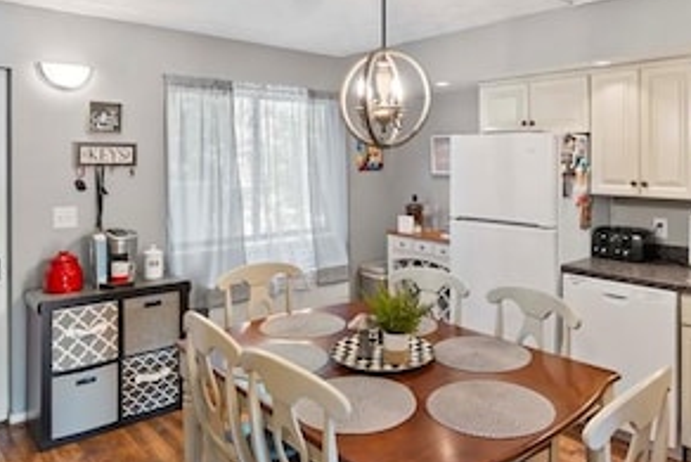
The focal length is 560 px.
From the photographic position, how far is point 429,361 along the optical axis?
7.28 ft

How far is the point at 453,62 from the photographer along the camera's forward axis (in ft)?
13.2

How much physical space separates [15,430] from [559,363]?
3.03 m

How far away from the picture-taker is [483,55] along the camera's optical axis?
3.79 meters

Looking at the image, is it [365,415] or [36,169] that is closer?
[365,415]

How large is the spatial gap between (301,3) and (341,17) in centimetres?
39

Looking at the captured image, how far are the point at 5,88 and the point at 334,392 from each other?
2880 millimetres

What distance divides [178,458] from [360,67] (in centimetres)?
224

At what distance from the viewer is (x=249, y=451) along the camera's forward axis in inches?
79.5

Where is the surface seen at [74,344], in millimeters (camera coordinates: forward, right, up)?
(3340, -1466, -582)

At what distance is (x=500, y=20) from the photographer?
3.60 meters

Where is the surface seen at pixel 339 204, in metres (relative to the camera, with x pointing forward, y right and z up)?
(4.75, -0.02, 0.26)

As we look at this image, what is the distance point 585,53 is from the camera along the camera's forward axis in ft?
10.5

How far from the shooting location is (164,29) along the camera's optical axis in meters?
3.73

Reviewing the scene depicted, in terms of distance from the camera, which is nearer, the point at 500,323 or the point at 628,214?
the point at 500,323

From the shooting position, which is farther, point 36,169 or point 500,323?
point 36,169

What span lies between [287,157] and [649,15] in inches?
106

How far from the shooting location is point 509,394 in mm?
1919

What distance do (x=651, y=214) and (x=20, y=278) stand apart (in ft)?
12.3

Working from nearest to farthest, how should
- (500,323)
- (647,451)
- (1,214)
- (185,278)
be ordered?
(647,451) → (500,323) → (1,214) → (185,278)

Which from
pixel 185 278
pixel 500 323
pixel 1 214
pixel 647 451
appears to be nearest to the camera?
pixel 647 451

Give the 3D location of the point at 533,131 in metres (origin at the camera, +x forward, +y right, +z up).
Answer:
(3.36, 1.19, 0.64)

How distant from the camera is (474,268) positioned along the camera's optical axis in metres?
3.64
